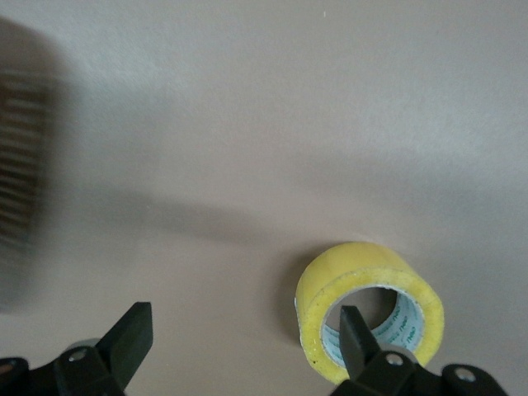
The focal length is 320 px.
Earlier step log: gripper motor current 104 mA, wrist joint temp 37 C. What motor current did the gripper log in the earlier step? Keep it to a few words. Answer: 104 mA
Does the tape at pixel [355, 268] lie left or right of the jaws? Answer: right
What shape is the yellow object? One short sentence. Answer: It's a ring with a round hole through the middle.
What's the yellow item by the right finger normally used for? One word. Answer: Sticking
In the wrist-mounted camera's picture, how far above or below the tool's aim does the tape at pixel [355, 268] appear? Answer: up: 0.3 inches
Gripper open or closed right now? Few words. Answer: It's open.
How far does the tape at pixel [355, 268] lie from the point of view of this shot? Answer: around 9.2 inches
